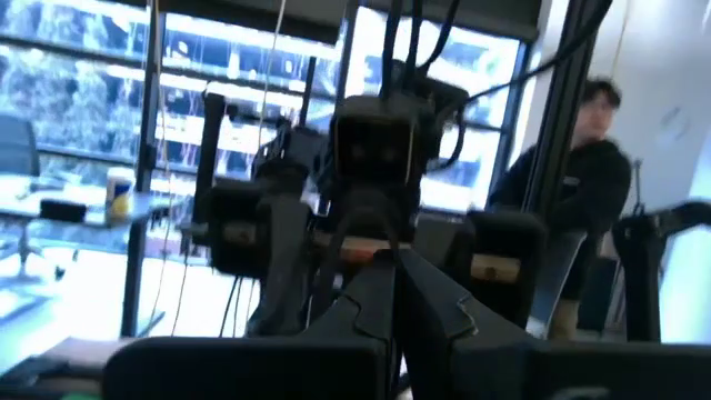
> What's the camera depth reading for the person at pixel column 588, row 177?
1.37 meters
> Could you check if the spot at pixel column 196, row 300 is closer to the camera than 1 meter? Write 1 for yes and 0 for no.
0
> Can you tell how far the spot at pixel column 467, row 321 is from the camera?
0.06 meters
